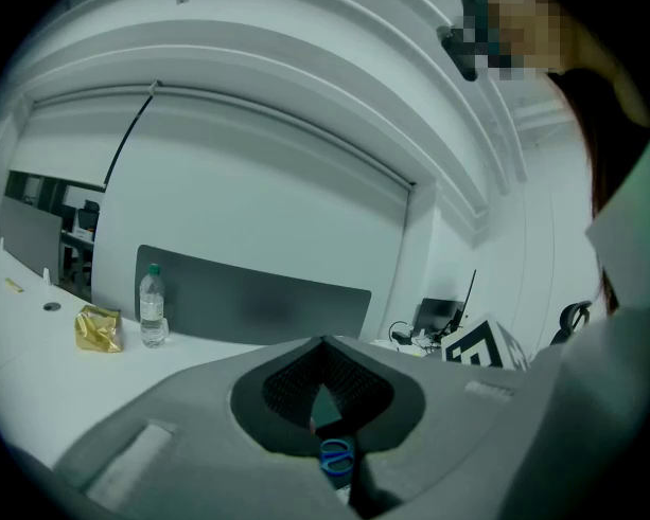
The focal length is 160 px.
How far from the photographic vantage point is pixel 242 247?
67.7cm

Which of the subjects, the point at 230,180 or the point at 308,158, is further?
the point at 308,158

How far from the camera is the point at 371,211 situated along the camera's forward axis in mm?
947

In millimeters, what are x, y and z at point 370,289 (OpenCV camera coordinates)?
(291, 191, 989)

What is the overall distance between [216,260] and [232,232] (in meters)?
0.143

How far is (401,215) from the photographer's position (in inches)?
41.81

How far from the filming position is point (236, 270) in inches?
16.80

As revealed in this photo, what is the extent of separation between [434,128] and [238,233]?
132.6 cm

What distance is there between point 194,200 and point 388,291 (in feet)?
4.044

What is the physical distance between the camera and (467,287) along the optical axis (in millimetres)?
1357

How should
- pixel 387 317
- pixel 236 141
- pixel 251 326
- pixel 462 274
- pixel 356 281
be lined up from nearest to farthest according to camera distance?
pixel 251 326
pixel 236 141
pixel 356 281
pixel 387 317
pixel 462 274

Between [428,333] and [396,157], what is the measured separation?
1.174 meters

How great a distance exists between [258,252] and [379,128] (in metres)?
0.892

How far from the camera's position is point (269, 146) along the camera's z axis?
26.63 inches

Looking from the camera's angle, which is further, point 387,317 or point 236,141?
point 387,317

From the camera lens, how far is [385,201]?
99.1cm

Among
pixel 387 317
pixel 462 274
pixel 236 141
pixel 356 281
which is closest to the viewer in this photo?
pixel 236 141

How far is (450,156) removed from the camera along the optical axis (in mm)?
871

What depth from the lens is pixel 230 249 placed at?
65.7 cm

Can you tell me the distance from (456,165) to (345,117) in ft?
3.175

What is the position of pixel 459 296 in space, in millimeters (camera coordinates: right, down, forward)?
(1345, 364, 1297)

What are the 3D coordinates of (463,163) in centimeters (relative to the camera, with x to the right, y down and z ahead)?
(113.2, -78.8, 93.2)

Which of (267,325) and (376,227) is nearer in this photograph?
(267,325)
